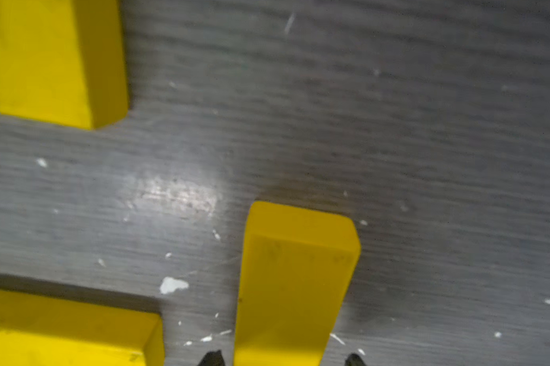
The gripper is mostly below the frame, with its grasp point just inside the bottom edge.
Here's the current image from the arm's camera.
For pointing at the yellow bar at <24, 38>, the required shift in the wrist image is up.
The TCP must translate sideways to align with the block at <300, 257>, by 0.1 cm right.
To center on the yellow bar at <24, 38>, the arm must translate left.
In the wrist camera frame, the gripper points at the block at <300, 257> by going up.
